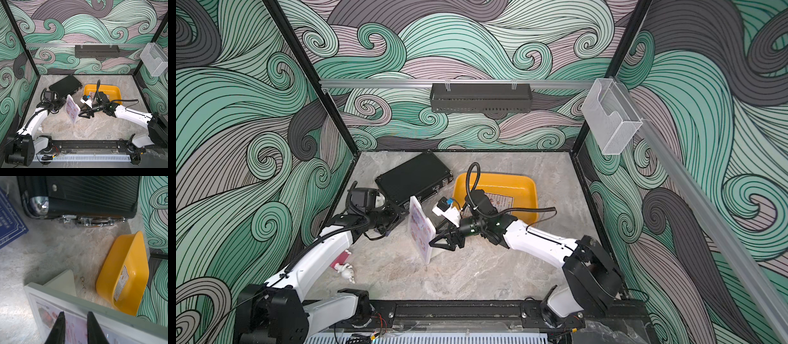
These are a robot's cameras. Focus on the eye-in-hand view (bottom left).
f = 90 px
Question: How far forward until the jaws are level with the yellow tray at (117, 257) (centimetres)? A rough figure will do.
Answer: 20

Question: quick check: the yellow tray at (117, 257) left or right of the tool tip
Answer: right

